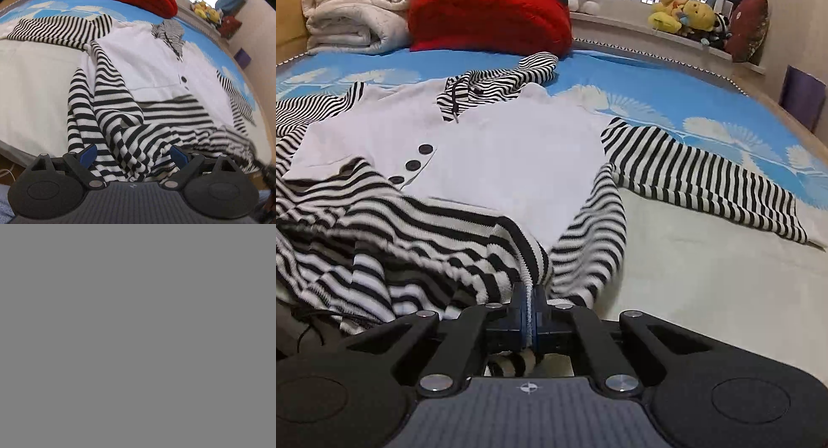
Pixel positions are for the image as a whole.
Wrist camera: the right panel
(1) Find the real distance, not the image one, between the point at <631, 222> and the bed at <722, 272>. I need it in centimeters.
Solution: The estimated distance from the bed at <722, 272> to the point at <631, 222> is 12.6 cm.
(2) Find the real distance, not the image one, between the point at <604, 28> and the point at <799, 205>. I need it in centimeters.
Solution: The estimated distance from the point at <799, 205> to the point at <604, 28> is 123.3 cm.
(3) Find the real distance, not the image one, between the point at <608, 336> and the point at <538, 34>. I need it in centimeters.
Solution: The estimated distance from the point at <538, 34> to the point at <608, 336> is 104.7 cm.
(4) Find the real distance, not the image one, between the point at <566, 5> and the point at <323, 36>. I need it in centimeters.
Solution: The estimated distance from the point at <323, 36> to the point at <566, 5> is 104.5 cm.
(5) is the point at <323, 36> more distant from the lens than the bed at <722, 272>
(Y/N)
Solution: Y
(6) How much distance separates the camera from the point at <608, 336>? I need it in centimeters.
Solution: From where the picture was taken, the point at <608, 336> is about 8.0 cm away.
